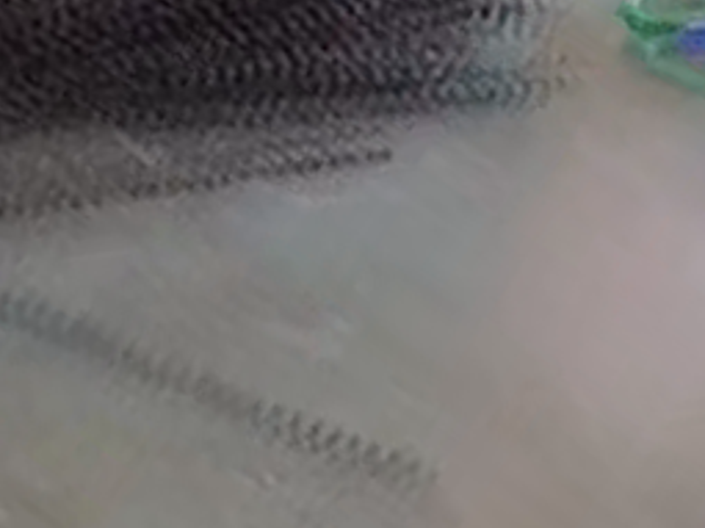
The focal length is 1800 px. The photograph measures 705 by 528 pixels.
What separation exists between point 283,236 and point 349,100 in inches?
2.31

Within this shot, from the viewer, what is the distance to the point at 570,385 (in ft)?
1.837

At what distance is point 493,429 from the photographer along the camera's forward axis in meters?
0.546

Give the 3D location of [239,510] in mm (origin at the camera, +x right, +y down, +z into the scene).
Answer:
(-32, 70, 518)

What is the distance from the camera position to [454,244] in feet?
1.939

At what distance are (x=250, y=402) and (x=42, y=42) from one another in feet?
0.505

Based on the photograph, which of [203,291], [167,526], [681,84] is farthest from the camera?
[681,84]

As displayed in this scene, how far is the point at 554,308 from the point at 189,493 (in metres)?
0.136

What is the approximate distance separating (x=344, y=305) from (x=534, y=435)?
0.073 metres

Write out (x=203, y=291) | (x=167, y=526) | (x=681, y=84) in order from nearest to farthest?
(x=167, y=526) → (x=203, y=291) → (x=681, y=84)

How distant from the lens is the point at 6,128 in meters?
0.592

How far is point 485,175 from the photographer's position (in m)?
0.609

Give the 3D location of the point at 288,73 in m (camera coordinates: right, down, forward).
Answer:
(-0.022, -0.065, 0.610)

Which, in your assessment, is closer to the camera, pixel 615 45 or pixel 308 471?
pixel 308 471

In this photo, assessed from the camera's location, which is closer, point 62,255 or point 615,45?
point 62,255

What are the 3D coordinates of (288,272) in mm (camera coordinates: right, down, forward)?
(-20, 3, 575)

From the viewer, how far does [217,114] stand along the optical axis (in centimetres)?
60.2

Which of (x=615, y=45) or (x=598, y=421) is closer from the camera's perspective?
(x=598, y=421)

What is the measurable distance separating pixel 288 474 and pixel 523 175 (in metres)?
0.145

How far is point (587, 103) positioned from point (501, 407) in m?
0.133

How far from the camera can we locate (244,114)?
0.603 meters

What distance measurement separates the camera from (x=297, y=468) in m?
0.530

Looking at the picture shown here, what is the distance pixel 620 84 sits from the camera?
0.639 meters
